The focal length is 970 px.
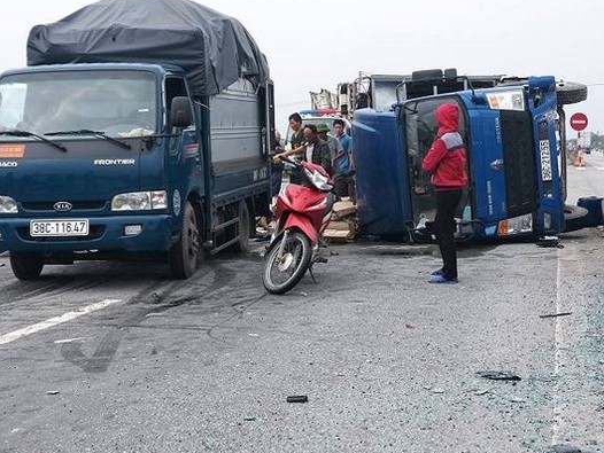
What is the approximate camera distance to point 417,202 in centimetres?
1389

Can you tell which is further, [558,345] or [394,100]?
[394,100]

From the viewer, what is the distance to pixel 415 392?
560cm

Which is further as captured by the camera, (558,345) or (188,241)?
(188,241)

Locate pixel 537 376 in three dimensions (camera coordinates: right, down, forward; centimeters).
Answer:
(144, 92, 589)

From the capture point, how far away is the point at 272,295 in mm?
9586

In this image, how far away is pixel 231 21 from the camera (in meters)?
12.6

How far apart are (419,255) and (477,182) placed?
1315 mm

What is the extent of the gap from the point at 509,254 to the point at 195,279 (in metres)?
4.36

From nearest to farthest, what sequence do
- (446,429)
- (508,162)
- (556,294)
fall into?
(446,429) < (556,294) < (508,162)

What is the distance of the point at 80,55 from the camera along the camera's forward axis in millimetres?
11210

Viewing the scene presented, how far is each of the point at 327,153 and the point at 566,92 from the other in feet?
13.3

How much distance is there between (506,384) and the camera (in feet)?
18.8

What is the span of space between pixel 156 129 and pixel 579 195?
17.7 metres

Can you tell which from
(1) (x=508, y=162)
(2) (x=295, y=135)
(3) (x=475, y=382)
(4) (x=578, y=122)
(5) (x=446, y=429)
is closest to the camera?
(5) (x=446, y=429)

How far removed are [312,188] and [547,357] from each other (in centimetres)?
435

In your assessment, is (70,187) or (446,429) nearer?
(446,429)

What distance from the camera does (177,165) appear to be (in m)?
10.2

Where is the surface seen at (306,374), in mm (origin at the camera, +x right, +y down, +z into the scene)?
(25, 929, 6090)

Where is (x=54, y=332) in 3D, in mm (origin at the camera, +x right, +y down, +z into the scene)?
(-1943, 830, 7673)

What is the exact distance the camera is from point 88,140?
9.85m

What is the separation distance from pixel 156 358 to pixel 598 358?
9.70ft

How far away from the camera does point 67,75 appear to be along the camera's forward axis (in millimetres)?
10407
